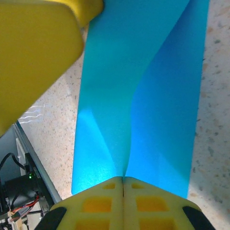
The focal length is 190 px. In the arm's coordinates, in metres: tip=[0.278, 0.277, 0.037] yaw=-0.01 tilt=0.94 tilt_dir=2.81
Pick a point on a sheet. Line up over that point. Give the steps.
Sheet: at (158, 105)
Spot straight below the gripper: (159, 171)
Offset right in the picture ≈ -0.002 m
Offset up in the picture ≈ 0.038 m
Picture right, in the arm's axes = (cos(yaw), sin(yaw)) = (cos(-0.01), sin(-0.01)) = (1.000, -0.010)
Picture up, in the arm's axes = (-sin(yaw), cos(yaw)) = (0.010, 1.000)
Move = offset right · picture right + offset up · picture up = -0.002 · (1.000, -0.010) + 0.038 · (0.010, 1.000) = (-0.002, 0.038) m
Target = tip + move = (0.278, 0.277) + (-0.002, 0.038) = (0.276, 0.315) m
Length of the move = √((-0.002)² + 0.038²) = 0.038 m
Already lined up (within 0.02 m)? 0.038 ≥ 0.02, so no
